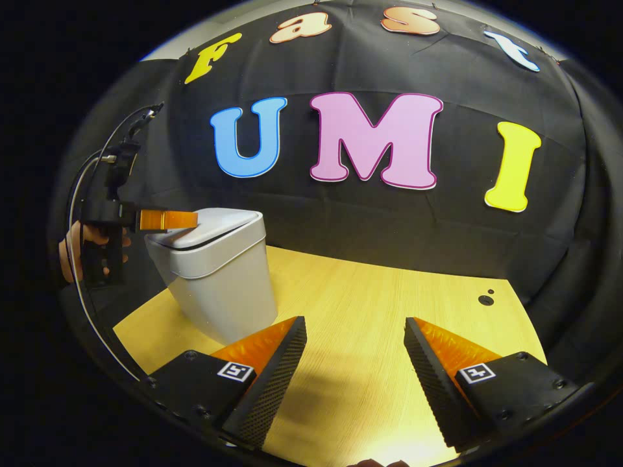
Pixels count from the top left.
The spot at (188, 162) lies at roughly 0.705 m from the camera.
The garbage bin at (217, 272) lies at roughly 0.308 m from the camera.
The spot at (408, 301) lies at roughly 0.517 m from the camera.
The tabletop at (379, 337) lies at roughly 0.411 m from the camera.
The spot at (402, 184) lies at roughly 0.499 m from the camera.
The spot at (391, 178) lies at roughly 0.502 m from the camera.
